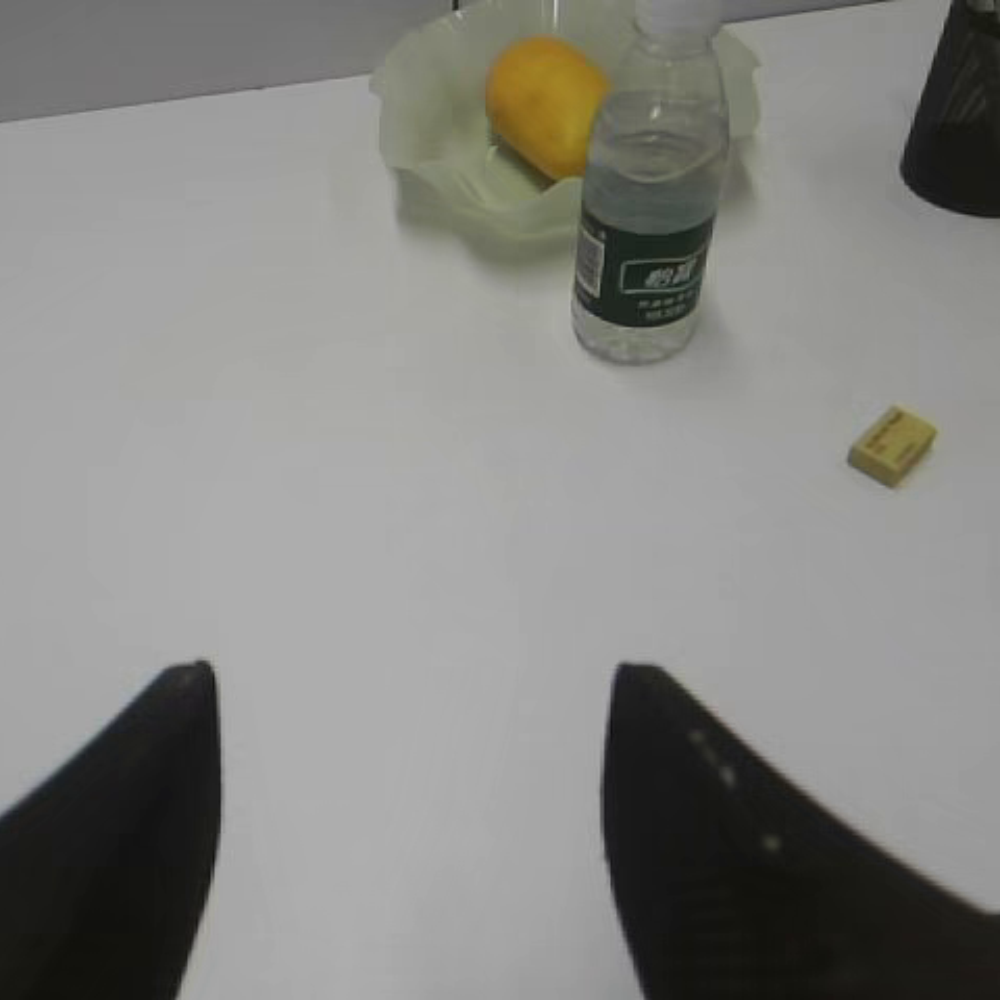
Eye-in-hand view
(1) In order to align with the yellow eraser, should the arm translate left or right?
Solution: right
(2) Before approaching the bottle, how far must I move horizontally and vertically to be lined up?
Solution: 4.1 inches right and 1.5 inches up
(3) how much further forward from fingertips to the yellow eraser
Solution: approximately 12.0 inches
